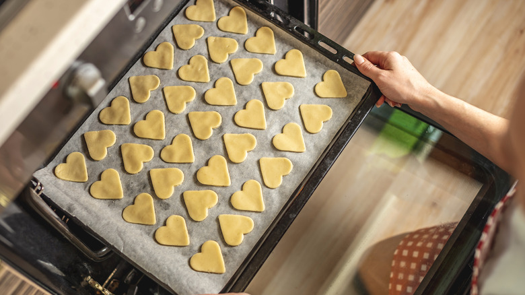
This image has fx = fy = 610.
1. Which is the more distant of the heart-shaped cookie at (173, 232) and pixel (445, 187)?
Pixel (445, 187).
2. Guess how far the heart-shaped cookie dough at (235, 227) is from the lens.
Roughly 37.8 in.
3. distance from camera to pixel (245, 118)?
Roughly 40.4 in.
4. Give me the range from the camera to pixel (451, 122).
Roughly 40.6 in.
5. Let me know the depth of pixel (76, 214).
Roughly 37.6 in.
